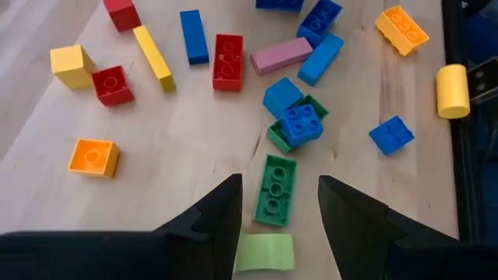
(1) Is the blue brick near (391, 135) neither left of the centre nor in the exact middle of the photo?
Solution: yes
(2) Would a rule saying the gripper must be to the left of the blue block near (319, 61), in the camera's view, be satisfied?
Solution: yes
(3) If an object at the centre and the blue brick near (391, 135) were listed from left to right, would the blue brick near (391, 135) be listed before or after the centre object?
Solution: after
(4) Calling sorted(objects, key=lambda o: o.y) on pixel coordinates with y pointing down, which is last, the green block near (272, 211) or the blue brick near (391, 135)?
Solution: the green block
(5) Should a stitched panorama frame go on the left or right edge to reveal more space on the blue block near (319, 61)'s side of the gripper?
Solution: right
